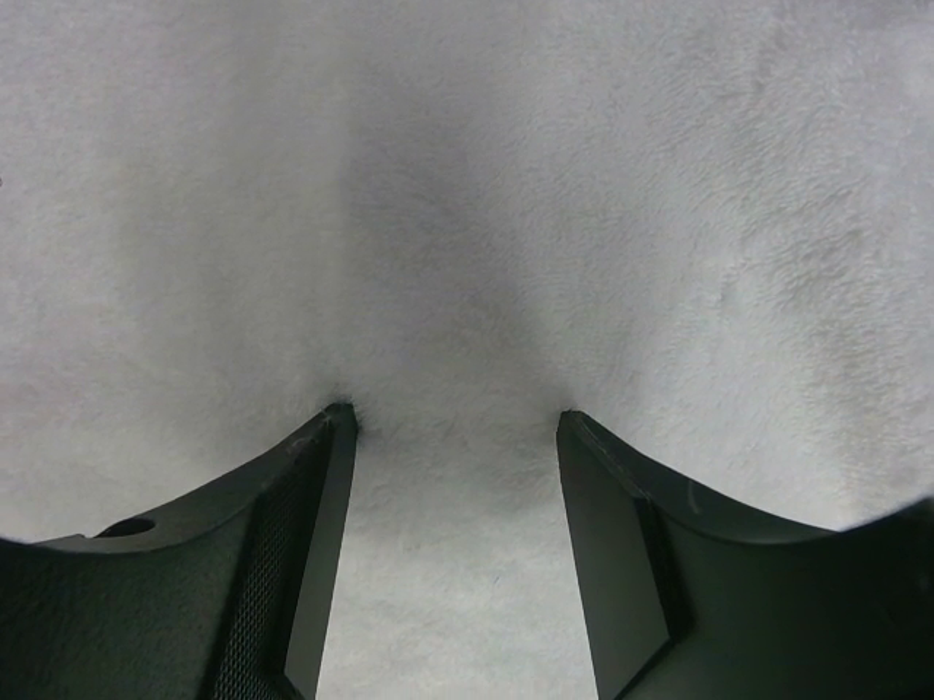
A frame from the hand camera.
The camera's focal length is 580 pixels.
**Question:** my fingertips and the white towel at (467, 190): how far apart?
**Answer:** Approximately 2.3 in.

